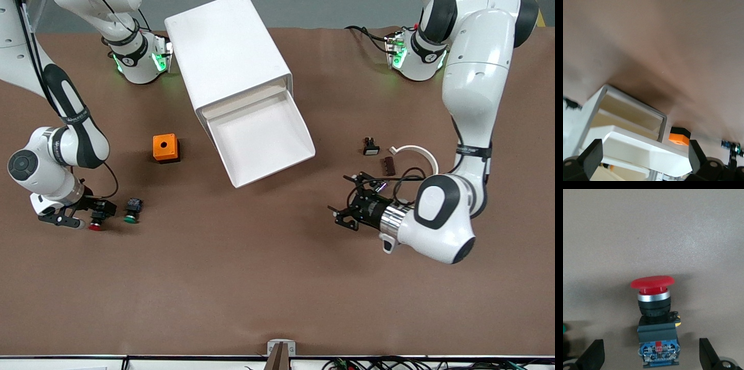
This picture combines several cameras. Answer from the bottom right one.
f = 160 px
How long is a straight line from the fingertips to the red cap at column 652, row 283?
Around 62 mm to the red cap at column 652, row 283.
